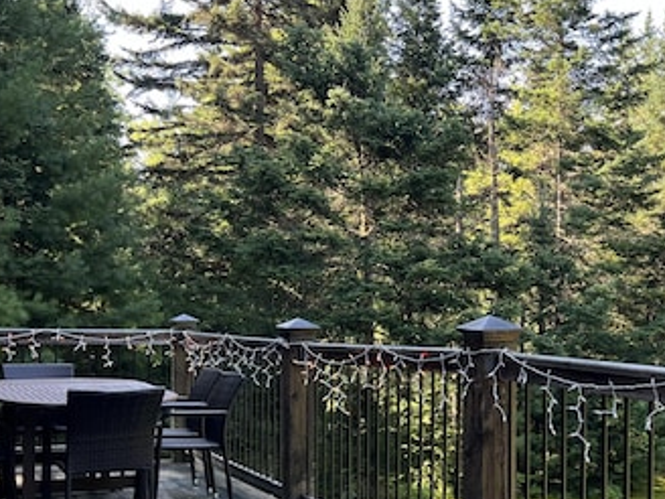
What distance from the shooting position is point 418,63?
48.4 ft

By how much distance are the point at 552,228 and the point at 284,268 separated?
476cm

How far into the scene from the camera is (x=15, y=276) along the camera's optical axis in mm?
11665

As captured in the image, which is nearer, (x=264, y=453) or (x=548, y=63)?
(x=264, y=453)

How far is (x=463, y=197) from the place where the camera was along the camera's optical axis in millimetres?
16542

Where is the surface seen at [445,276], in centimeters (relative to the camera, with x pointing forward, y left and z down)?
(1295, -168, 41)

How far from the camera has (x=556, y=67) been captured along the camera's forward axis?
1543cm

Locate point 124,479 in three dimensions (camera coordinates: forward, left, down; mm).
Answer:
(4980, 1152, 1292)

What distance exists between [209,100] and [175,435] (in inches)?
437

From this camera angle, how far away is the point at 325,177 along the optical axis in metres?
13.5

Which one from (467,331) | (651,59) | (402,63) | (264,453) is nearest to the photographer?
(467,331)

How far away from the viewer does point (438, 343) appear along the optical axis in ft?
42.0

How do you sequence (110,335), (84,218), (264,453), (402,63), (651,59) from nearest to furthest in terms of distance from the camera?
(264,453)
(110,335)
(84,218)
(402,63)
(651,59)

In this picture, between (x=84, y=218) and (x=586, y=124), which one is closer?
(x=84, y=218)

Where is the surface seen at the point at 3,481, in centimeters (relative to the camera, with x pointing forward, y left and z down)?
(502, 181, 130)

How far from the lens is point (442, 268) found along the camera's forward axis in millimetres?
12886

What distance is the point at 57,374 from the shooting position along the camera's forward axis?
242 inches

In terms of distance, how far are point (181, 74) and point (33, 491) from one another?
42.2 ft

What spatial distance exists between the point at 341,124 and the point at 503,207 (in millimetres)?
4370

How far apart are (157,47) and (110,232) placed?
5473 millimetres

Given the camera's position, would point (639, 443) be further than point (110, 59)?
No

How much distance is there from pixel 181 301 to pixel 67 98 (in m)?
3.39

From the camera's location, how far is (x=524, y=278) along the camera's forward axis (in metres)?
13.2
